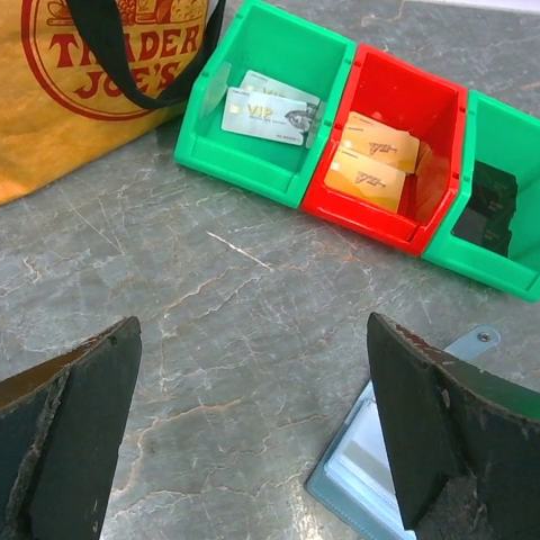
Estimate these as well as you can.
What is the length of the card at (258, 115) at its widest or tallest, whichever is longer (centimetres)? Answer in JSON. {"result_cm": 8.8}
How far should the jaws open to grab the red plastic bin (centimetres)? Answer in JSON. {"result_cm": 11.9}
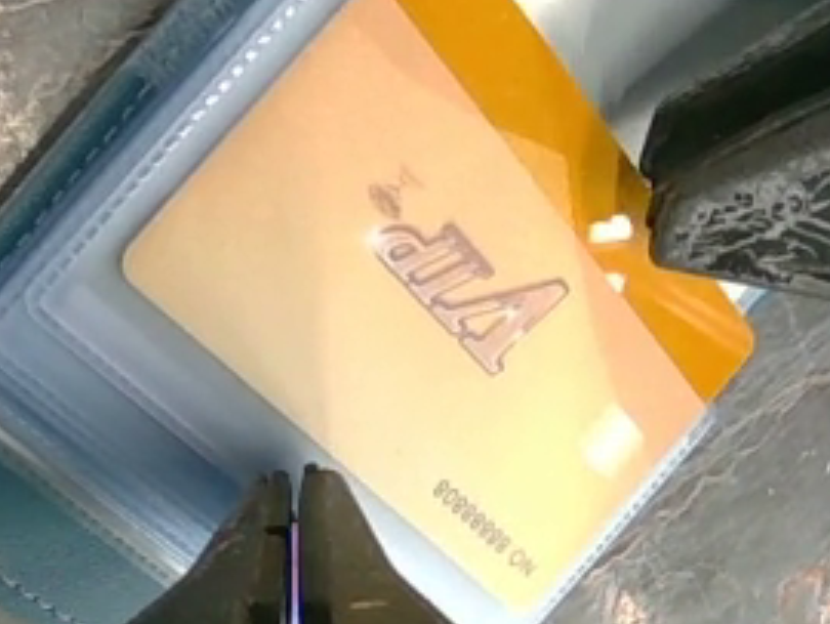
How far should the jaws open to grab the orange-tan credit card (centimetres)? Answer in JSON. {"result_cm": 4.2}
